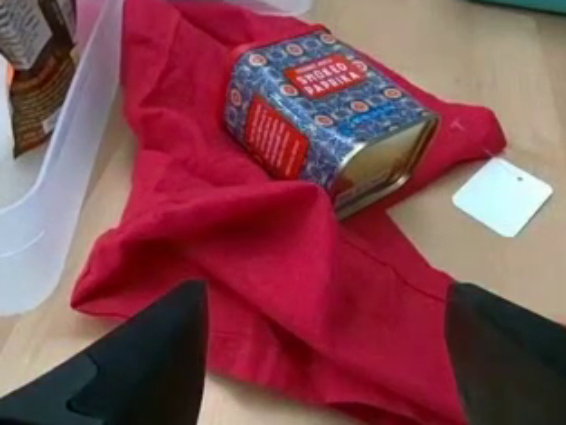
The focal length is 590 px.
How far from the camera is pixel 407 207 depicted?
28.9 centimetres

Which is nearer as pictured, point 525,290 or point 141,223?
point 141,223

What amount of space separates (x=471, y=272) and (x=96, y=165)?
183 millimetres

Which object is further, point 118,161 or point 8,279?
point 118,161

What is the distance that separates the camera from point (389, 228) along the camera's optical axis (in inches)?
10.65

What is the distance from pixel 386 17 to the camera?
0.415 metres

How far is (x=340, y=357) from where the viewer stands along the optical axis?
0.200m

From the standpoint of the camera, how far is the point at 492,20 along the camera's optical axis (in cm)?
42.9

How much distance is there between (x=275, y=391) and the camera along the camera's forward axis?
0.219 meters

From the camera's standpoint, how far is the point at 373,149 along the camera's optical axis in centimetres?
24.0

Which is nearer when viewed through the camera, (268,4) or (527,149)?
(527,149)

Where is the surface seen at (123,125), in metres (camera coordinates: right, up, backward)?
(-0.083, 0.045, -0.301)

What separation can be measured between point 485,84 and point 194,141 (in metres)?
0.208

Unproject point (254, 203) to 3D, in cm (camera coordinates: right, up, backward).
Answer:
(-1.1, 0.3, -21.2)

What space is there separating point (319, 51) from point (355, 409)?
0.162m

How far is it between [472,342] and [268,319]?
5.10 inches

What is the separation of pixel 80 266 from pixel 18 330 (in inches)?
1.38

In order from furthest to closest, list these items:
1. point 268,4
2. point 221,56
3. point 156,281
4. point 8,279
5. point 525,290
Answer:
point 268,4, point 221,56, point 525,290, point 156,281, point 8,279

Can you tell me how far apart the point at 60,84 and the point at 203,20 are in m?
0.109

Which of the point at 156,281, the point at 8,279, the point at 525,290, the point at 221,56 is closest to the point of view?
the point at 8,279

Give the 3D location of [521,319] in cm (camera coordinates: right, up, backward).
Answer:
(3.5, -1.6, -8.7)

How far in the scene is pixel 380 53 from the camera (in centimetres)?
38.3

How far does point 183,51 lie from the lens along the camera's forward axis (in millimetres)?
297
